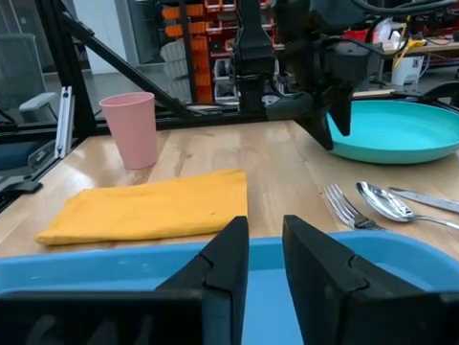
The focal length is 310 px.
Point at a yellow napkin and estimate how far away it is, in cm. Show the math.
Pixel: (185, 206)
Edges: (50, 225), (245, 197)
Size in the image = sqrt((245 - 50)**2 + (225 - 197)**2) = 197 px
Actual size ~ 22.7 cm
Distance = focal length * actual size / size in the image = 310 * 22.7 / 197 = 35.7 cm
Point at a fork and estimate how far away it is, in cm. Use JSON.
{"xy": [357, 220], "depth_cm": 32.7}
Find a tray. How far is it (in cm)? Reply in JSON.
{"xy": [131, 268], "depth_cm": 28.0}
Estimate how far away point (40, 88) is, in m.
1.87
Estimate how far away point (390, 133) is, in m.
0.54
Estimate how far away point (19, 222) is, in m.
0.39
